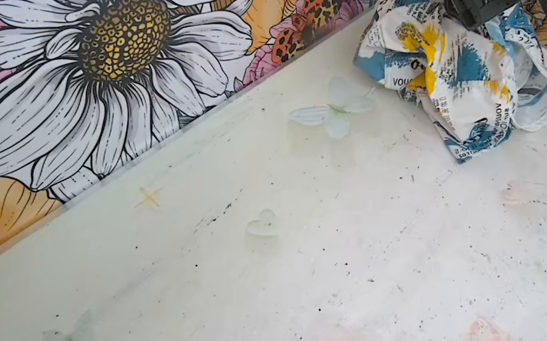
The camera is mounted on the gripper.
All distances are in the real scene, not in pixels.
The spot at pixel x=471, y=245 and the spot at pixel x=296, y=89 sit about 31.4 centimeters from each other.
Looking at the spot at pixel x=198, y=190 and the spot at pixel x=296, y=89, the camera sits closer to the spot at pixel x=198, y=190.
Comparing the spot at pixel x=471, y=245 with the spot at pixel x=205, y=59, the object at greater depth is the spot at pixel x=205, y=59.
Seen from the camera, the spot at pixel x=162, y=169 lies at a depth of 53.6 centimeters.
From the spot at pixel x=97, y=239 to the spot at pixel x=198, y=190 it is 10.8 centimeters.
